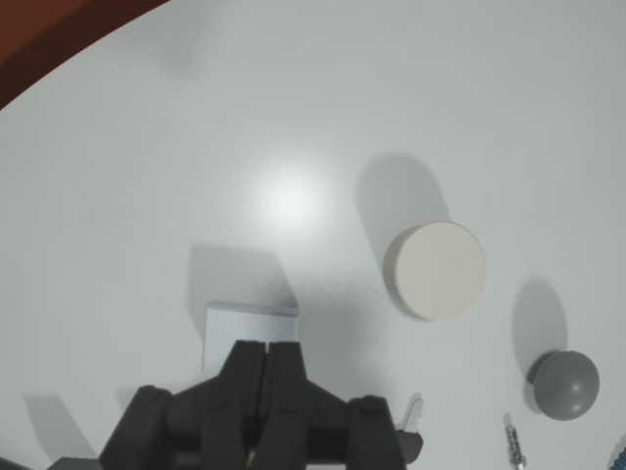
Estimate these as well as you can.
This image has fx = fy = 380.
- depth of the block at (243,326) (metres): 0.162
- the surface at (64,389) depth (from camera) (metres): 0.178
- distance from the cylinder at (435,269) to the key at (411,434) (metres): 0.093
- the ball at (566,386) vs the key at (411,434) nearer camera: ball
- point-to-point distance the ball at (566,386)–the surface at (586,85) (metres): 0.192
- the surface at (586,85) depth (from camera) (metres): 0.197
